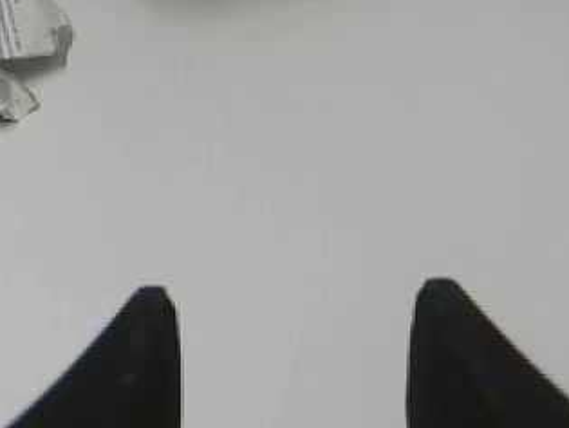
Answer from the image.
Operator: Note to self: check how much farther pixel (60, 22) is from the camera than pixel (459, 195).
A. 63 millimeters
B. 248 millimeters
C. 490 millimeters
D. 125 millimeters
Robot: A
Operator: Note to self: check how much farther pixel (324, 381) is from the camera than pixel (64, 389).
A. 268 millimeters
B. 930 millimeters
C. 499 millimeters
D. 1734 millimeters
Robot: A
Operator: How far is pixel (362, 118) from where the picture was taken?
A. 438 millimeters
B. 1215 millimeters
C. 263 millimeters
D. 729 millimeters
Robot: A
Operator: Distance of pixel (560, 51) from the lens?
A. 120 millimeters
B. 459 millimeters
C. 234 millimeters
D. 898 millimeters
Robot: B
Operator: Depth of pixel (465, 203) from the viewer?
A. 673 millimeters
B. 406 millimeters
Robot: B
